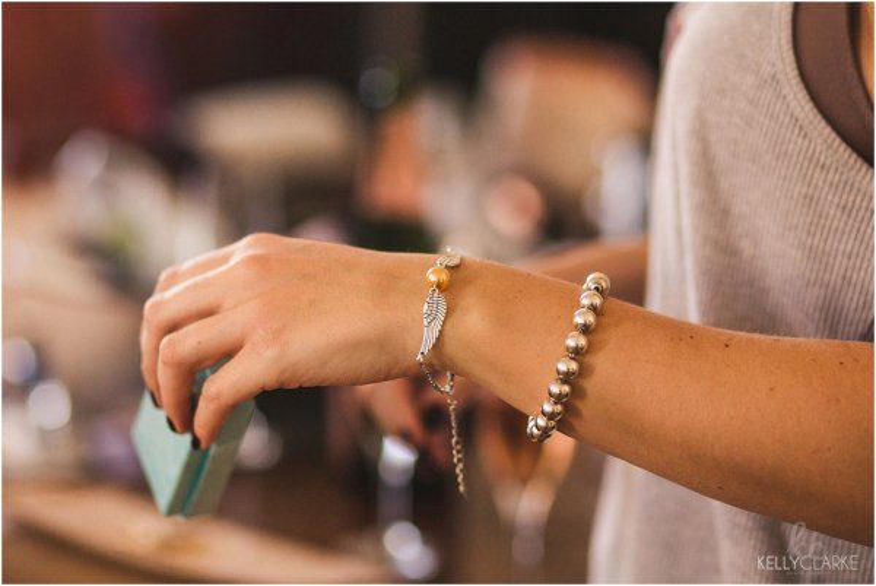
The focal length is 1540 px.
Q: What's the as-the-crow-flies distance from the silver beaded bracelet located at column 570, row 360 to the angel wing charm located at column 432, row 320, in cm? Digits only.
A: 5.9
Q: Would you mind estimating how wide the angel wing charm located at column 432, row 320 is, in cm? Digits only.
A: 0.8
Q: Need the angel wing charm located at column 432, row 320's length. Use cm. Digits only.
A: 2.7
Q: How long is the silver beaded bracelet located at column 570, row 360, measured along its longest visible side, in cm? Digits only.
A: 7.2
